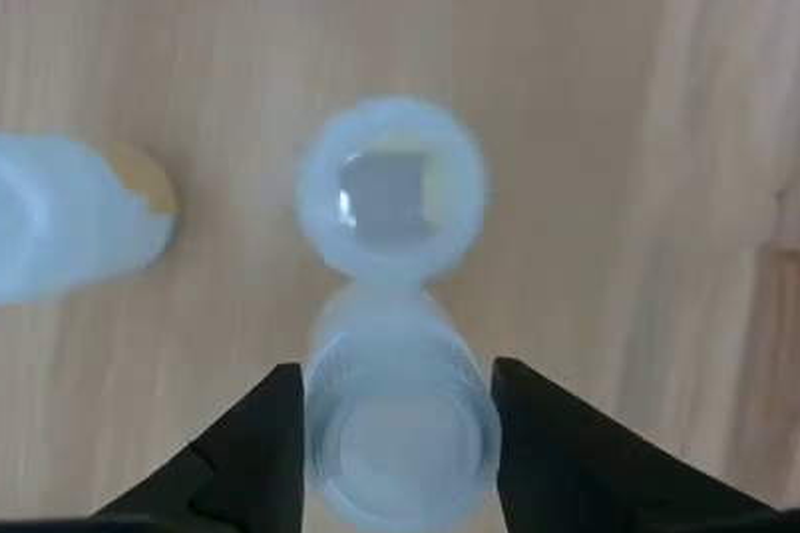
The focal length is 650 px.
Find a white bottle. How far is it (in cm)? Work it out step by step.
Position in the image: (30, 215)
Edge pixels: (34, 136), (34, 299)
Span in the image = 299 - 136 = 163 px
Real span: about 3.1 cm
Depth = focal length * real span / span in the image = 650 * 3.1 / 163 = 12.4 cm
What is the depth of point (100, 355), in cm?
18.1
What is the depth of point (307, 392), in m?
0.098
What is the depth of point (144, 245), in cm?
15.7
